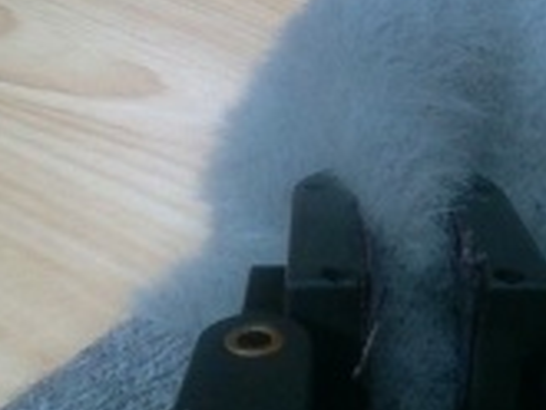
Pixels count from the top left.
**Question:** Is the spot at (425, 309) nearer than 0.2m to the camera or not? Answer yes or no.
**Answer:** yes

**Question:** From where this photo was taken, how far away is the spot at (405, 64)? I need it in m. No need to be exact.
**Answer:** ~0.11m

**Question:** Estimate, in the real 3D scene, the distance from the spot at (402, 71) to the spot at (517, 81). I need it in m. No need to be exact.
**Answer:** ~0.02m

**Question:** Tell me the distance from the camera to the spot at (468, 223). I need it in m. No need to be exact.
**Answer:** ~0.09m

**Question:** How far off is the spot at (405, 64) from the spot at (468, 223)? I need it in m. No need to be exact.
**Answer:** ~0.03m

**Question:** I'd like to know the distance between the spot at (266, 286) and the spot at (239, 143). I need it in m. No need to be exact.
**Answer:** ~0.06m

**Question:** what depth is the spot at (402, 71) at
I need it in m. No need to be exact.
**Answer:** ~0.11m

**Question:** Is the camera more than 0.06m away from the spot at (517, 81)? Answer yes or no.
**Answer:** yes

